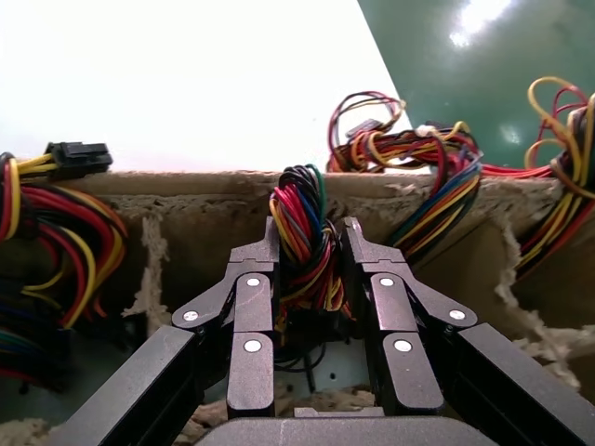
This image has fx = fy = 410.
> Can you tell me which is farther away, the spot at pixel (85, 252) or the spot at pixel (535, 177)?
spot at pixel (535, 177)
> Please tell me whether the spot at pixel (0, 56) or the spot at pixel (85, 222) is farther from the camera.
spot at pixel (0, 56)
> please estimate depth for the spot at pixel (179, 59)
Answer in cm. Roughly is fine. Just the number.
56
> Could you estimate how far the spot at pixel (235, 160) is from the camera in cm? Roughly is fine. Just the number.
51
